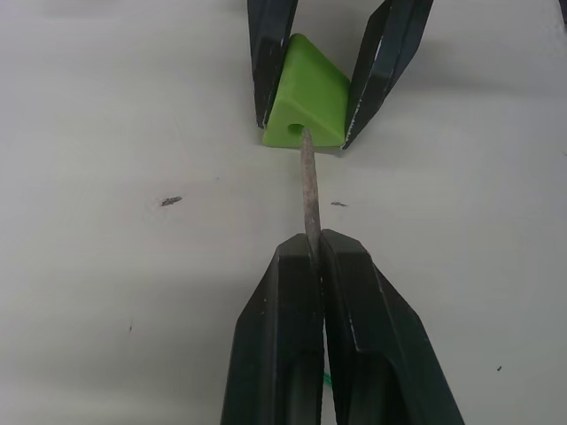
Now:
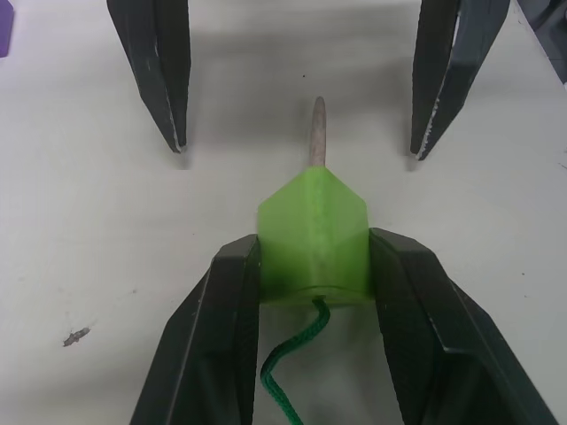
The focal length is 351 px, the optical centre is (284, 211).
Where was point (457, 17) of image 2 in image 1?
moved
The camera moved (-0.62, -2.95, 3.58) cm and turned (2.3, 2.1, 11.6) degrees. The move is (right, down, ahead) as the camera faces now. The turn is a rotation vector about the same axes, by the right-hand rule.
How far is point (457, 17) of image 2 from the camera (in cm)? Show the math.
Same point in image 1: it moved, so can't triangulate
Depth by eye ≈ 8.2 cm
